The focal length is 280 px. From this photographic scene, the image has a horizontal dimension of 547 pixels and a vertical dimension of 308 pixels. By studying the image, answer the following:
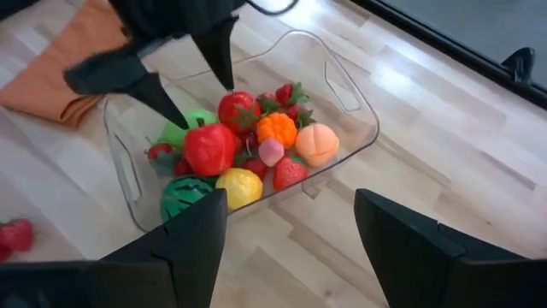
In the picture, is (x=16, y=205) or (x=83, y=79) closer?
(x=83, y=79)

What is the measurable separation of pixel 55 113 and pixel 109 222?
0.522ft

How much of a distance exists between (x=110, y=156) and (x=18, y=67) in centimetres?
22.1

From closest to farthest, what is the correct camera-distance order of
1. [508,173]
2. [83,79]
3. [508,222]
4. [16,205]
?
[83,79] < [16,205] < [508,222] < [508,173]

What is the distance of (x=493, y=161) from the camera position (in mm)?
397

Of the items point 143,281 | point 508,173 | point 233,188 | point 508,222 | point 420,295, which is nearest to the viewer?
point 143,281

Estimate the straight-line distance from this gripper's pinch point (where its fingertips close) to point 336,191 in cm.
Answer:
26.6

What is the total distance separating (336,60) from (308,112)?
0.14 meters

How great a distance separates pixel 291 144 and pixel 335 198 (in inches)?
3.54

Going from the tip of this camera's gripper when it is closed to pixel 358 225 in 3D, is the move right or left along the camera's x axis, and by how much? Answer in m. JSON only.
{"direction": "right", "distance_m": 0.022}

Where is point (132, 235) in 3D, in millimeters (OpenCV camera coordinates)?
(-164, 96, 324)

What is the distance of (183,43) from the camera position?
17.89 inches

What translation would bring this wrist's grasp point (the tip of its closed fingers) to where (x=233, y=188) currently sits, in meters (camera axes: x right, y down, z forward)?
(-0.054, 0.019, 0.196)

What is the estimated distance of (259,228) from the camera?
337mm

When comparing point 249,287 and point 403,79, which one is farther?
point 403,79

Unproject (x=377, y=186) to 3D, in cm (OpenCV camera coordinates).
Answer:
(13.9, 4.3, 37.0)

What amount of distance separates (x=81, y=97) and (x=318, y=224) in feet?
1.17

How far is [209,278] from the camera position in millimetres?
83

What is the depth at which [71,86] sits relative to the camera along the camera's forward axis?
212 mm

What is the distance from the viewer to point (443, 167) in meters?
0.39

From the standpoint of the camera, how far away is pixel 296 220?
34.5 centimetres

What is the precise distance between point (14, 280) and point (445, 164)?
45.0 centimetres

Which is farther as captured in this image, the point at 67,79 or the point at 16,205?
the point at 16,205

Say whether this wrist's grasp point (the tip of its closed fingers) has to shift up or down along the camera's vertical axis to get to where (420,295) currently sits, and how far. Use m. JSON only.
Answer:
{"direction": "down", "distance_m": 0.017}

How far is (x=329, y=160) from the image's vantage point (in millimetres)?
351

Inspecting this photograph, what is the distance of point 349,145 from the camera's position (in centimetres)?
39.4

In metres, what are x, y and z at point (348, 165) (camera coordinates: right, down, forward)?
(0.103, 0.016, 0.381)
